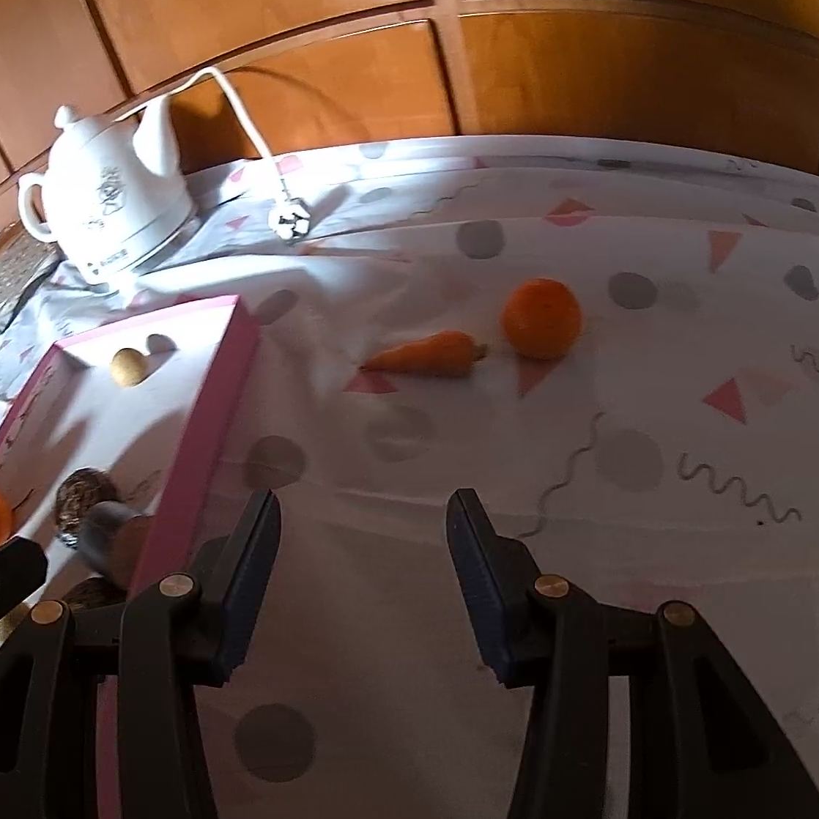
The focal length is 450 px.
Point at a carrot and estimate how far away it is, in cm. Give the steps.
Position in the image: (451, 351)
Endpoints: (386, 349), (485, 356)
Size in pixels = sqrt((485 - 386)**2 + (356 - 349)**2) = 99 px
True size ~ 4.9 cm
Depth = focal length * true size / size in pixels = 450 * 4.9 / 99 = 22.3 cm
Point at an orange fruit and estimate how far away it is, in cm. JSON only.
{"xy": [540, 321], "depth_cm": 19.2}
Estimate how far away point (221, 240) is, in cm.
38.9
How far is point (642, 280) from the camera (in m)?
0.22
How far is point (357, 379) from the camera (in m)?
0.23
